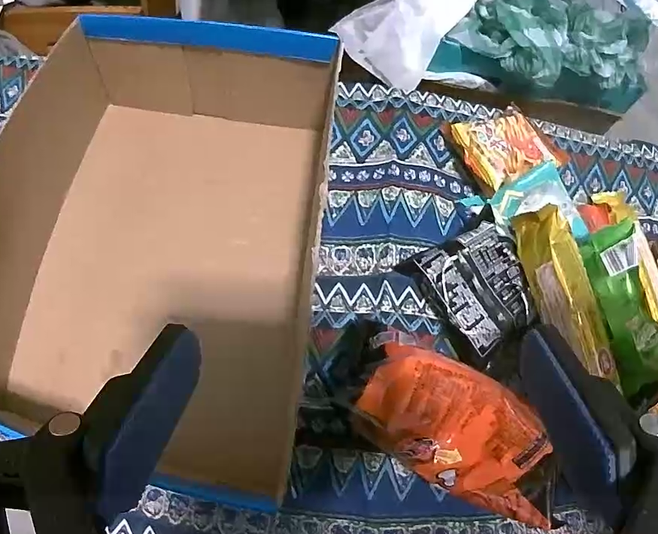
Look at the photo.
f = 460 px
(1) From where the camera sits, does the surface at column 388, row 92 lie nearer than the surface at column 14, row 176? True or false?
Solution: False.
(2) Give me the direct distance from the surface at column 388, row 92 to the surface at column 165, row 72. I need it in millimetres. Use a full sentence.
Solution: The distance from the surface at column 388, row 92 to the surface at column 165, row 72 is 208 millimeters.
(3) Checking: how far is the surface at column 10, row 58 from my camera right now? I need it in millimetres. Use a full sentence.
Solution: The surface at column 10, row 58 is at a depth of 394 millimeters.
